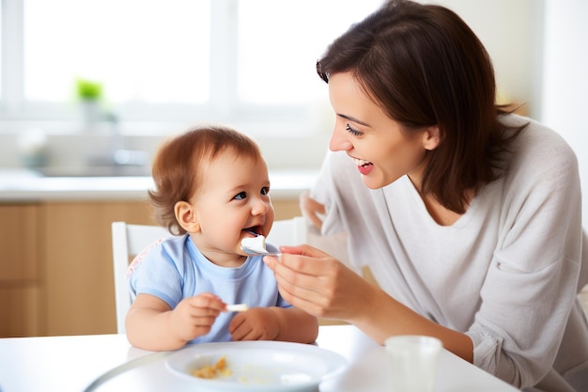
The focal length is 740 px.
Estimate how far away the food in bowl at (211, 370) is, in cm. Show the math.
Opposite edges: (193, 375), (226, 359)
True size ≈ 5.0 cm
Apparent size = sqrt((226 - 193)^2 + (375 - 359)^2) = 37 px
Distance = focal length * true size / apparent size = 740 * 5.0 / 37 = 100.0 cm
